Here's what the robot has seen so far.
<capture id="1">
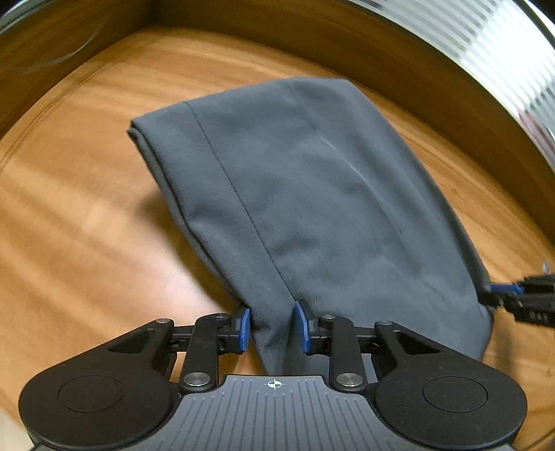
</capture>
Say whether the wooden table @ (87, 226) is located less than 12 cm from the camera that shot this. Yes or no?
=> No
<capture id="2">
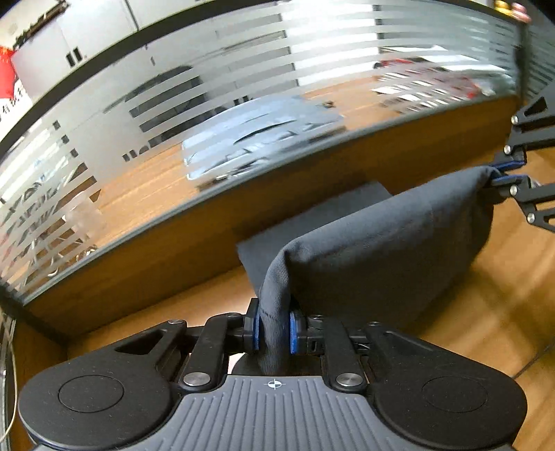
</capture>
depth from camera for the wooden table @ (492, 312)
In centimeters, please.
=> 22.0 cm
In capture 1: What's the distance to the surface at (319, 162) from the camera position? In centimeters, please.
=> 18.6 cm
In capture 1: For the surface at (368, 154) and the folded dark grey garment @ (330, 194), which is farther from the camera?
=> The surface at (368, 154)
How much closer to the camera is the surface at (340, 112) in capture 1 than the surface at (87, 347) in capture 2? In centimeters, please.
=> 12.6 cm
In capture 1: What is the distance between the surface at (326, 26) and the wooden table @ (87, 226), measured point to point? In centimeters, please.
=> 40.5 cm
